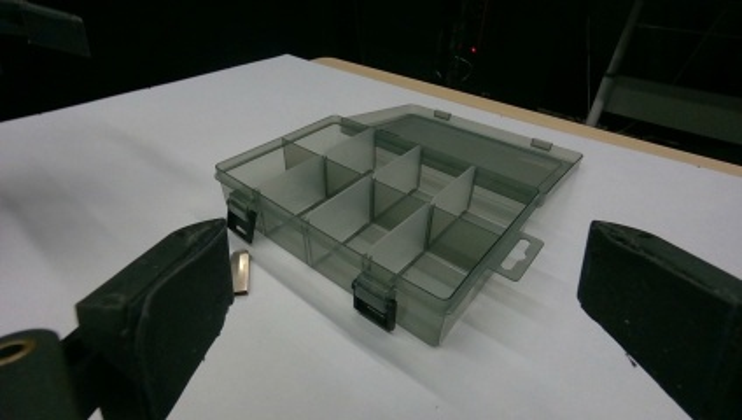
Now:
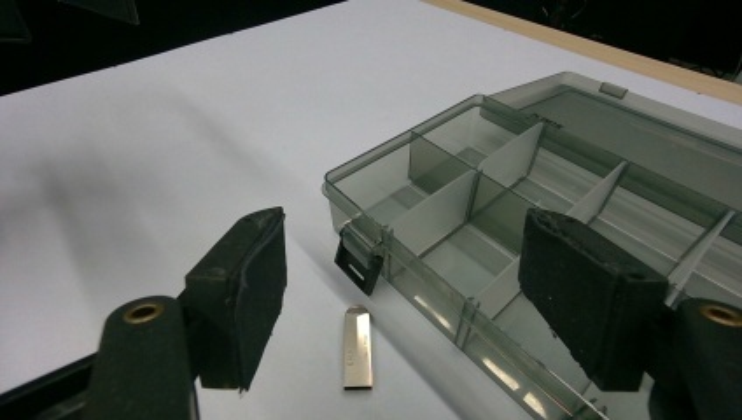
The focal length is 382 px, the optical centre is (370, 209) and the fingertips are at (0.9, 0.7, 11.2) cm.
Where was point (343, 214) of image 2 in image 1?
[230, 189]
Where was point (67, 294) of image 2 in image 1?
[33, 267]
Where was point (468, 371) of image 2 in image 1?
[316, 279]
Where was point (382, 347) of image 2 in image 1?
[258, 272]
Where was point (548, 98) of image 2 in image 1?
[396, 121]
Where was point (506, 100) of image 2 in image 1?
[363, 121]
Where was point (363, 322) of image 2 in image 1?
[243, 258]
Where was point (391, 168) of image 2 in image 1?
[271, 163]
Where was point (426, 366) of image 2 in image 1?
[287, 279]
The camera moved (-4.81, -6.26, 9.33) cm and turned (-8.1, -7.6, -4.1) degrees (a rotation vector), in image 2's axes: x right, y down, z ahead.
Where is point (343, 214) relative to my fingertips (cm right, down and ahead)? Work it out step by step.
Same point in image 1: (230, 189)
Lens distortion: small
Without the rotation = (230, 189) rotated by (8.1, 7.6, 4.1) degrees = (287, 128)
Disparity in y = 128 - 214 = -86 px
Pixels from centre = 128 - 209 = -81 px
Depth = (focal length * move down - pixels from centre * move ahead) / disparity = (382 * (-6.26) - (-81) * 9.33) / (-86) = (-2391.32 - (-755.73)) / (-86) = -1635.59 / (-86) = 19.0 cm
Right of the camera = (x - centre x) * depth / focal length = (343 - 370) * 19.0 / 382 = -1.3 cm
Down from the camera = (y - centre y) * depth / focal length = (214 - 209) * 19.0 / 382 = 0.2 cm
From the fingertips = (right, down, depth) - fingertips = (-1.3, 0.2, 19.0) - (0.9, 0.7, 11.2) = (-2.2, -0.5, 7.8) cm
Is that point where the fingertips would close? no
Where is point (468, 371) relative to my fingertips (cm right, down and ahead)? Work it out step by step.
Same point in image 1: (316, 279)
Lens distortion: small
Without the rotation = (316, 279) rotated by (8.1, 7.6, 4.1) degrees = (365, 222)
Disparity in y = 222 - 371 = -149 px
Pixels from centre = 222 - 209 = 13 px
Depth = (focal length * move down - pixels from centre * move ahead) / disparity = (382 * (-6.26) - 13 * 9.33) / (-149) = (-2391.32 - 121.29) / (-149) = -2512.61 / (-149) = 16.9 cm
Right of the camera = (x - centre x) * depth / focal length = (468 - 370) * 16.9 / 382 = 4.3 cm
Down from the camera = (y - centre y) * depth / focal length = (371 - 209) * 16.9 / 382 = 7.2 cm
From the fingertips = (right, down, depth) - fingertips = (4.3, 7.2, 16.9) - (0.9, 0.7, 11.2) = (3.4, 6.5, 5.7) cm
Is that point where the fingertips would close? no
